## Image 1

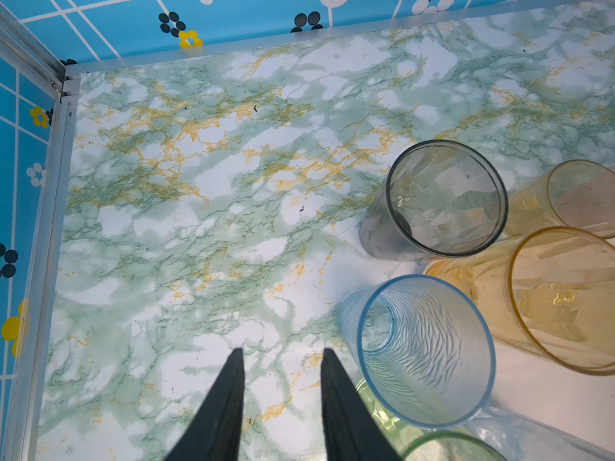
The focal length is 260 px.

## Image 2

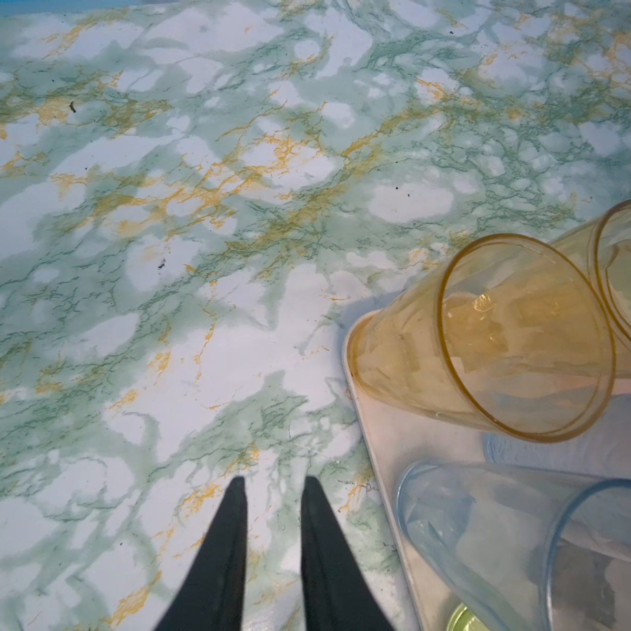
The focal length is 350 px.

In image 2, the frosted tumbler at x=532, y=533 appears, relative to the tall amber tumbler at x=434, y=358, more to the right.
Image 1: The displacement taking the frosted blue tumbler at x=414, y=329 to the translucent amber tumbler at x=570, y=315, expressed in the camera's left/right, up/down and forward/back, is 8.7cm right, 3.2cm up and 5.8cm back.
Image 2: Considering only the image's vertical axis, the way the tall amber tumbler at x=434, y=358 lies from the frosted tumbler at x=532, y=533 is up.
